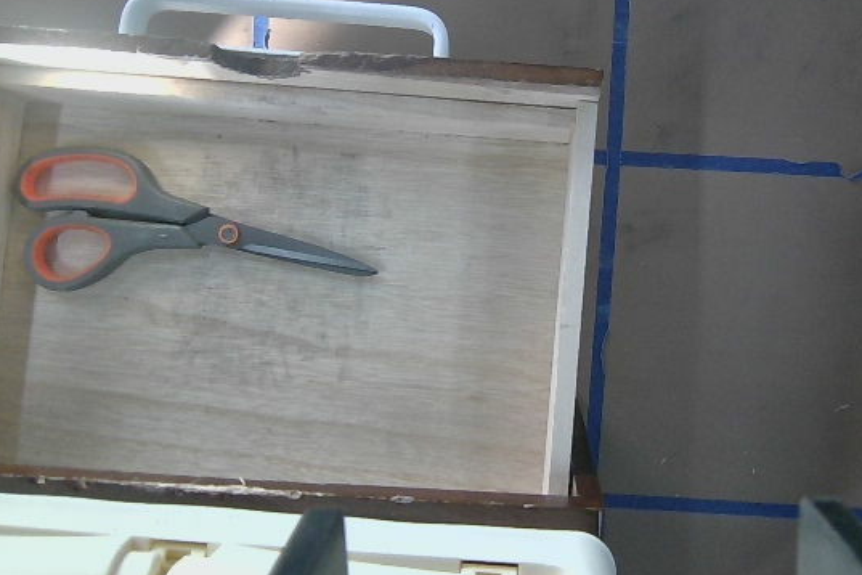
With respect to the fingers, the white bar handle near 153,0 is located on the left.
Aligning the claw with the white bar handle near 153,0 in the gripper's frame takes 0.192 m left and 0.158 m up.
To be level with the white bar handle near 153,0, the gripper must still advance 0.224 m.
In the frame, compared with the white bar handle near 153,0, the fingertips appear lower.
